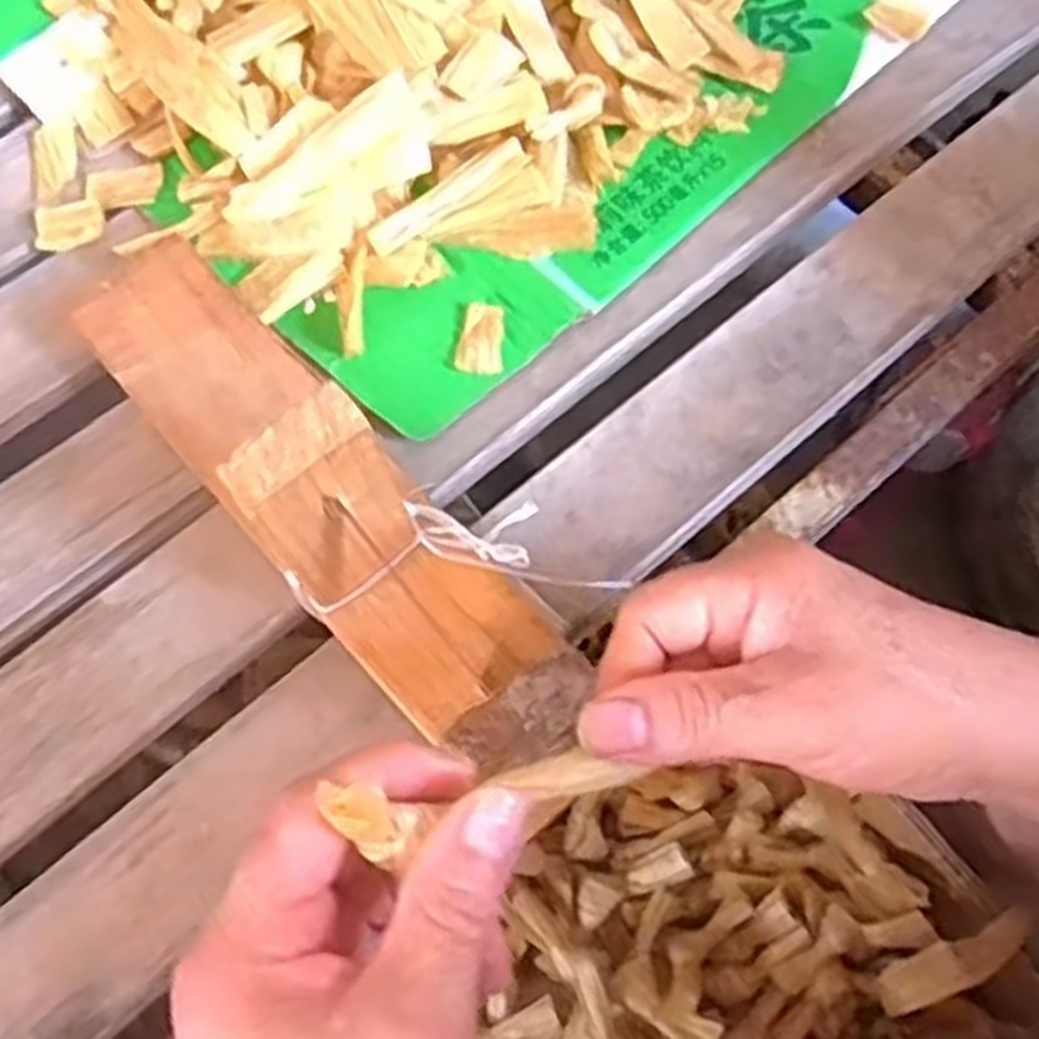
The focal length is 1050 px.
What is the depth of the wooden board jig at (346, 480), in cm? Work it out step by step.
Opposite edges: (120, 274), (553, 745)
Real span ≈ 21.8 cm
Apparent span = sqrt((553 - 120)^2 + (745 - 274)^2) = 640 px
Depth = focal length * real span / apparent span = 1050 * 21.8 / 640 = 35.8 cm
